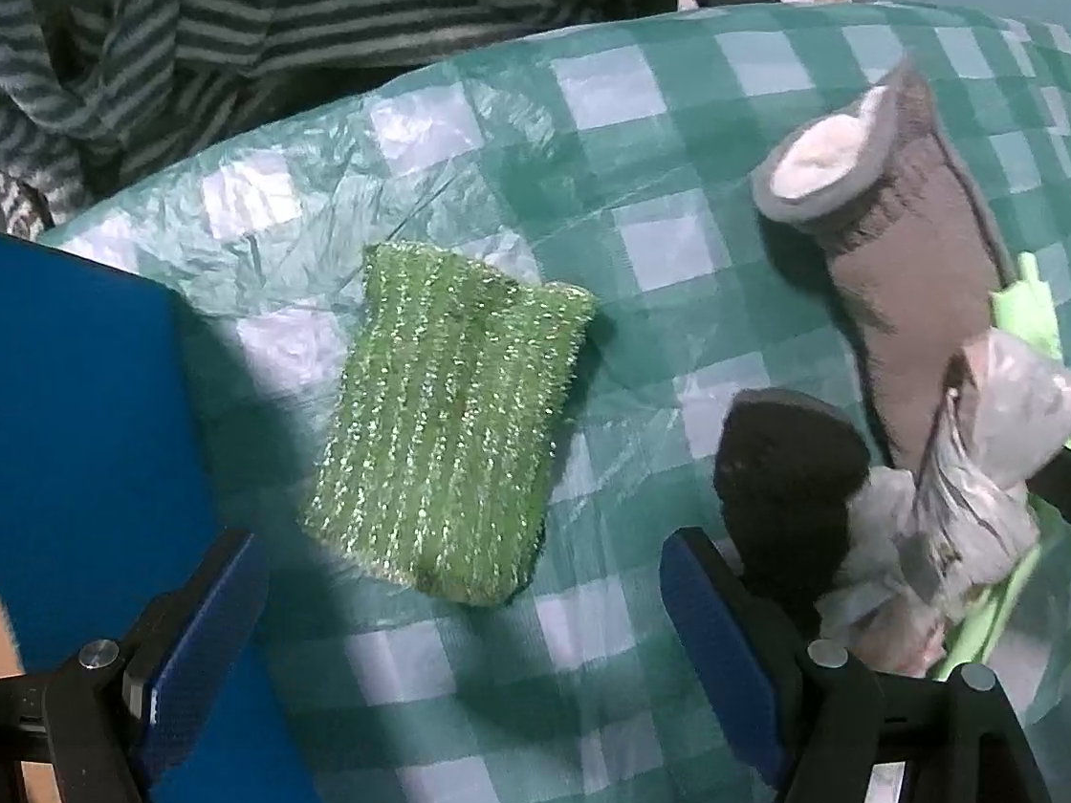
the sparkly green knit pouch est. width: 7 cm
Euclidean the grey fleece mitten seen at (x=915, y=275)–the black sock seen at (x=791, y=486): 7 cm
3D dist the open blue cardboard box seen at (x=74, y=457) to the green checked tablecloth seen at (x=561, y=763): 20 cm
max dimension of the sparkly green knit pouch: 11 cm
